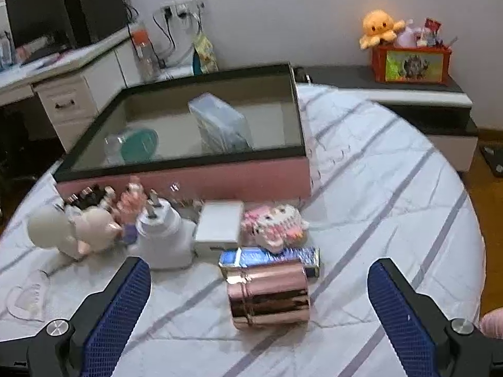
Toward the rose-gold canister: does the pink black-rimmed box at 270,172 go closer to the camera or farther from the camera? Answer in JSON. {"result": "closer"}
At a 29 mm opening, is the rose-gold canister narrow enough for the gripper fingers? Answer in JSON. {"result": false}
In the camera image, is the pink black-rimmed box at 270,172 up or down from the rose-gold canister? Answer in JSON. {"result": "up"}
